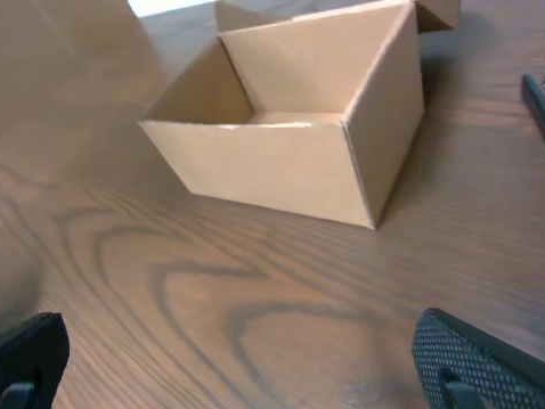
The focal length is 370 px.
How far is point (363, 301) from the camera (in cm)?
23.8
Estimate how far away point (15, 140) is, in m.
0.741
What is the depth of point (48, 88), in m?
0.886
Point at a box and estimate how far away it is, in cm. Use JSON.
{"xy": [322, 154], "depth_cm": 22.5}
